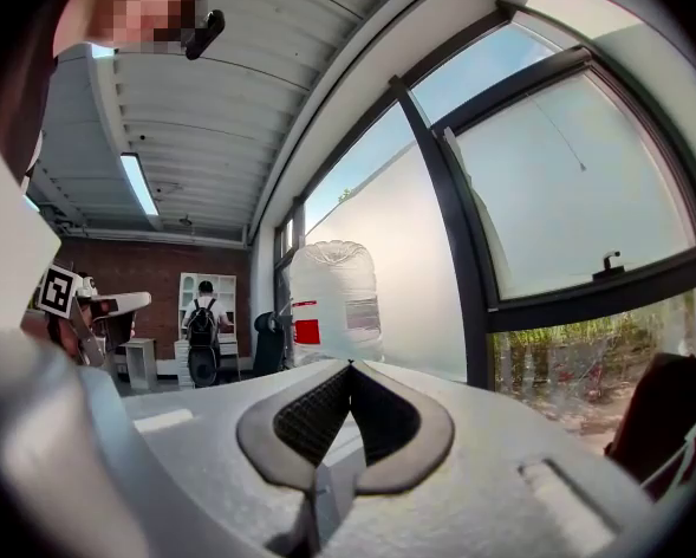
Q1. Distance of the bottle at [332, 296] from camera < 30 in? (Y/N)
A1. Y

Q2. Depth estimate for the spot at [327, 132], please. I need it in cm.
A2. The spot at [327, 132] sits about 124.4 cm away.

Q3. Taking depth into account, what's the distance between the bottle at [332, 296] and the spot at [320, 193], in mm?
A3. Looks like 1616 mm.

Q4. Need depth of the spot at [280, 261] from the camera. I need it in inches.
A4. Roughly 99.8 in from the viewpoint.

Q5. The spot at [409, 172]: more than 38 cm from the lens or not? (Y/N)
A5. Y

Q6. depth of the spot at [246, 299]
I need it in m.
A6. The depth is 3.203 m.

